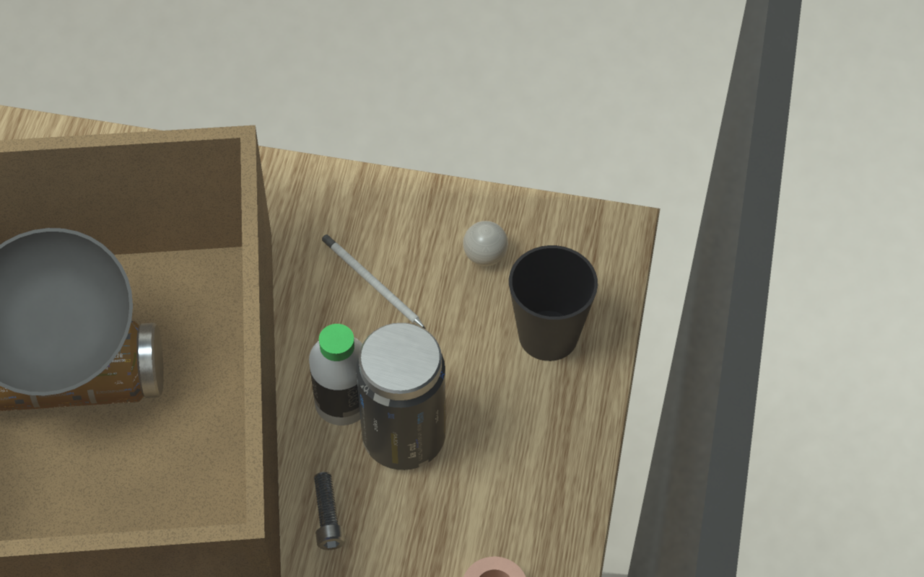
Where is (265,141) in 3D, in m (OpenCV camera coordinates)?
(-0.320, -0.239, 2.861)

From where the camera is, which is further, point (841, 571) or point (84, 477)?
point (841, 571)

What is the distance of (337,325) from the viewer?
151.0 cm

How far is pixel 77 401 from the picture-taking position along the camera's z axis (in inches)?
60.93

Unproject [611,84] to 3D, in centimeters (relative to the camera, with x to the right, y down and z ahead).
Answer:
(24.9, -34.2, 293.2)

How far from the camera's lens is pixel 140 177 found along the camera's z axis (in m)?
1.58

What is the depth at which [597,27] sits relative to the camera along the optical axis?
3.00m

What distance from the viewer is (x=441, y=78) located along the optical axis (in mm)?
2937

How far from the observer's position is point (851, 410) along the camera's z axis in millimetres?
2593

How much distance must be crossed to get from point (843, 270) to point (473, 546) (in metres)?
1.37

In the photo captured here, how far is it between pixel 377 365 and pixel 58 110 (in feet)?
5.25

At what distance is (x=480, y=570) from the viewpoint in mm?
1482

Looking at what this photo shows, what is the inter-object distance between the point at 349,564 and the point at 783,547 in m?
1.12

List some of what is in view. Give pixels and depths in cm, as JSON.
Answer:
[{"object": "bottle", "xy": [336, 375], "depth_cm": 151.2}, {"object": "pen", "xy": [372, 280], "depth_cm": 165.5}]

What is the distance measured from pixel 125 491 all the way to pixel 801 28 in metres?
1.82

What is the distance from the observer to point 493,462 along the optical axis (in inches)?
61.38

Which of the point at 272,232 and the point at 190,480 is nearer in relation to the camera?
the point at 190,480
